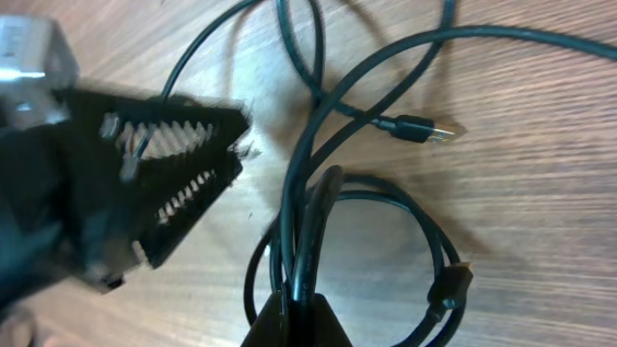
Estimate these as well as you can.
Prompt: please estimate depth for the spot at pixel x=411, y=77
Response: 20.3 cm

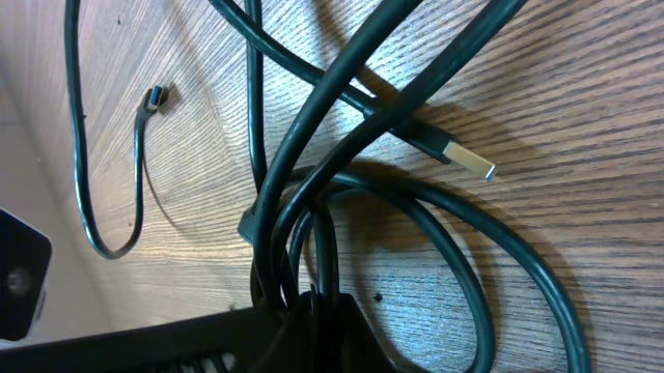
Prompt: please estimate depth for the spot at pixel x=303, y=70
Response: 11.2 cm

